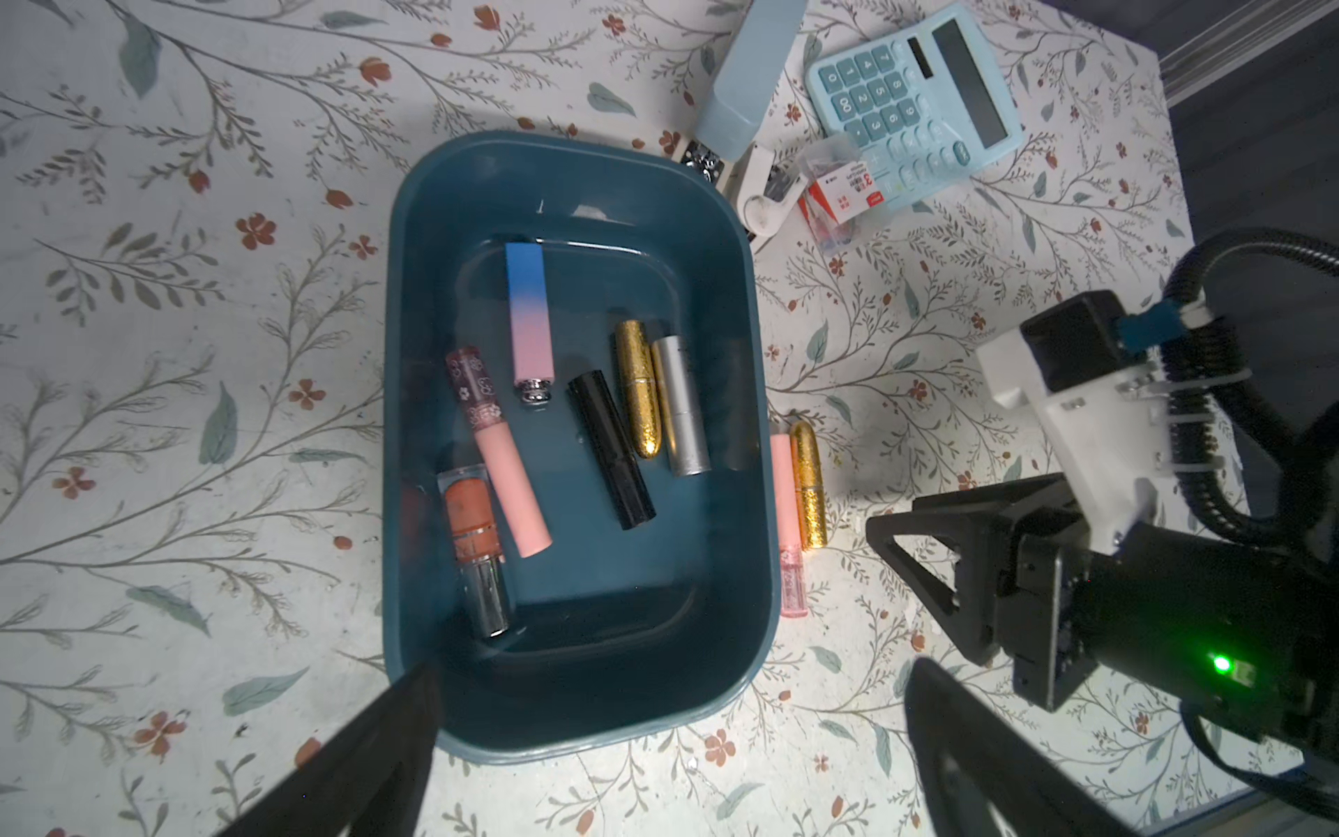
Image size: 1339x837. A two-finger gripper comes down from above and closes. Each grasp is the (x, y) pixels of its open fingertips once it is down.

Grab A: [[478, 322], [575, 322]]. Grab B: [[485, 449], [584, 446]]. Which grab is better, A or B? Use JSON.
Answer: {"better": "A", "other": "misses"}

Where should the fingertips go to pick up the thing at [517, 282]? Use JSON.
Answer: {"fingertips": [[489, 332], [566, 330]]}

